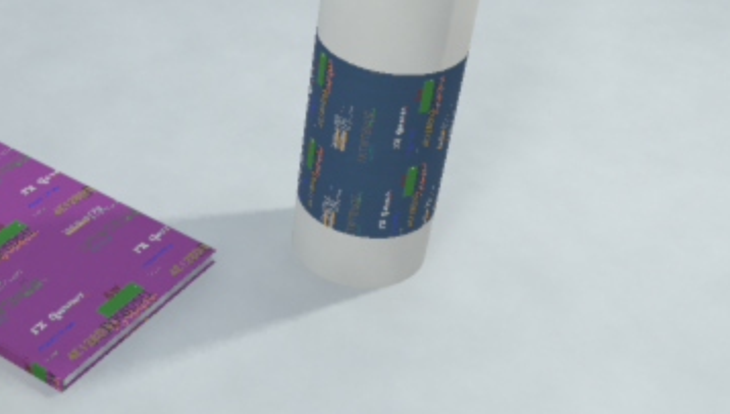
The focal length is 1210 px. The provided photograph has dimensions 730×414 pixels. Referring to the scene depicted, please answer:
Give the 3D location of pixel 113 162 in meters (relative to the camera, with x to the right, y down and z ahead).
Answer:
(-0.176, -0.032, 0.837)

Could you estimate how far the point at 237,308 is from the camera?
0.73 meters

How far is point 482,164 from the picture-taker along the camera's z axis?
0.89 m

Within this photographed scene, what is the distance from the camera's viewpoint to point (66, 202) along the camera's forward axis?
77.7 cm

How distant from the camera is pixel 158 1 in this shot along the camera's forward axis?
103.0 centimetres

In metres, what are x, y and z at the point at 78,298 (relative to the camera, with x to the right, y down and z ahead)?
(-0.170, 0.054, 0.706)

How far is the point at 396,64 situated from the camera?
66.9cm

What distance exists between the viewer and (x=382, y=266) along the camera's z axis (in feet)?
2.48

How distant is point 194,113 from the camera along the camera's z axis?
0.90 m

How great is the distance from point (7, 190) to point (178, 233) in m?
0.12

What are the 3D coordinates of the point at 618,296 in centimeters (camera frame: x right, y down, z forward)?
(15.9, 5.7, 79.2)

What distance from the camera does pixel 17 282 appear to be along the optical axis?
710 mm

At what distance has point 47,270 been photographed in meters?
0.72
